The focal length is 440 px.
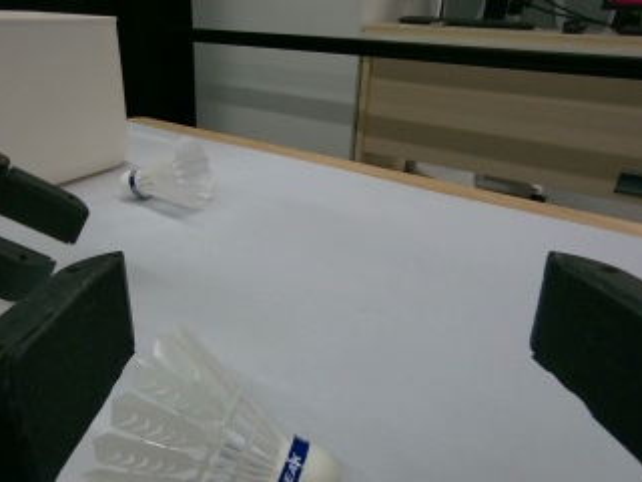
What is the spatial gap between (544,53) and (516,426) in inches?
39.96

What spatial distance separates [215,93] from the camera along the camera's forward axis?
1.791 m

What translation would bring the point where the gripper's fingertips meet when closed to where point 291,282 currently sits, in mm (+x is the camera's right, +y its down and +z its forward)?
(-21, 21, 175)

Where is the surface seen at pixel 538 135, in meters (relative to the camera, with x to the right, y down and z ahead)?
(0.641, -0.312, 1.329)

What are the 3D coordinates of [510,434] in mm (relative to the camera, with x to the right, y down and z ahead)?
(81, 83, 193)

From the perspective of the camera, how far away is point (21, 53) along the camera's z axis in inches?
13.21

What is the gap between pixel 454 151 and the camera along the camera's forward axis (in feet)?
4.817

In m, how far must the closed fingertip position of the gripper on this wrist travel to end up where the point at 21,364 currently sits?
0.072

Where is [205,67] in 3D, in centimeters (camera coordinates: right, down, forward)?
(-47.6, -71.4, 176.0)

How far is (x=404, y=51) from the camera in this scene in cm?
111.9

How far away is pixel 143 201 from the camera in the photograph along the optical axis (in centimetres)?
39.0

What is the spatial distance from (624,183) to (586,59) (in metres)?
0.496

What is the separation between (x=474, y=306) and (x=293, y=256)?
12.6cm

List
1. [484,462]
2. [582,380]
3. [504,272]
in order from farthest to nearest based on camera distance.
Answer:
[504,272], [484,462], [582,380]

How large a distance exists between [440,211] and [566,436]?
0.238m

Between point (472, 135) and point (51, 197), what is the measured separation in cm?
140.0

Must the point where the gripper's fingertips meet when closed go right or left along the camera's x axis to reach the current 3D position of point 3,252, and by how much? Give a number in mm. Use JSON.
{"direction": "left", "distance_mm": 122}

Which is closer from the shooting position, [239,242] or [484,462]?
[484,462]

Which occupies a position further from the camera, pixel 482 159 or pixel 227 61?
pixel 227 61

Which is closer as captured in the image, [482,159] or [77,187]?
[77,187]

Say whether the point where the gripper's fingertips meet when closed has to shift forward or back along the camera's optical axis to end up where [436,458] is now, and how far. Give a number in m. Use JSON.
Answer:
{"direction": "forward", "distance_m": 0.067}

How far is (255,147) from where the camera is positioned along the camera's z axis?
0.607 meters

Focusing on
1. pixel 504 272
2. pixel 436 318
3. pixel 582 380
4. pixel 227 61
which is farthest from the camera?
pixel 227 61

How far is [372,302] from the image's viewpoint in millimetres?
274

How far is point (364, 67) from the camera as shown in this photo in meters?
1.478

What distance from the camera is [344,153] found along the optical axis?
161.8cm

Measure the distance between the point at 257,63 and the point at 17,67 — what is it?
1.403m
